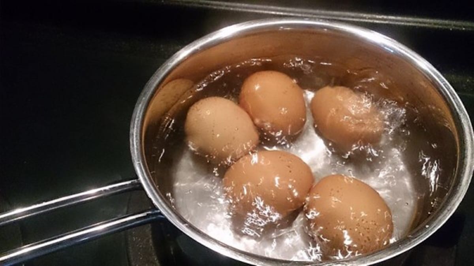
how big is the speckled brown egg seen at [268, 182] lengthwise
5.5 cm
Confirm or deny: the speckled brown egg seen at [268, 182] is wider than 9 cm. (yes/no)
no
